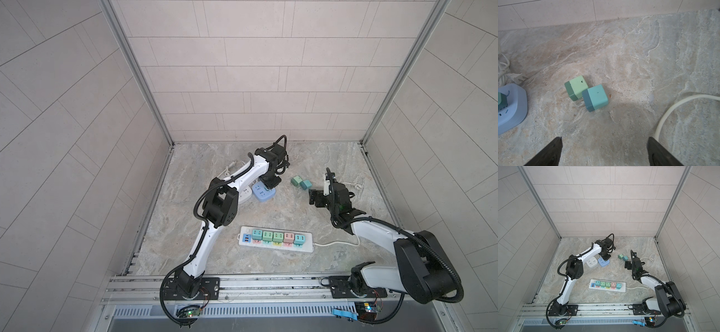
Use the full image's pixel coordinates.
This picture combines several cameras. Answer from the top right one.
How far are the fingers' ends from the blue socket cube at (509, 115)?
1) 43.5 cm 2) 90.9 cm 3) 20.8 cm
3
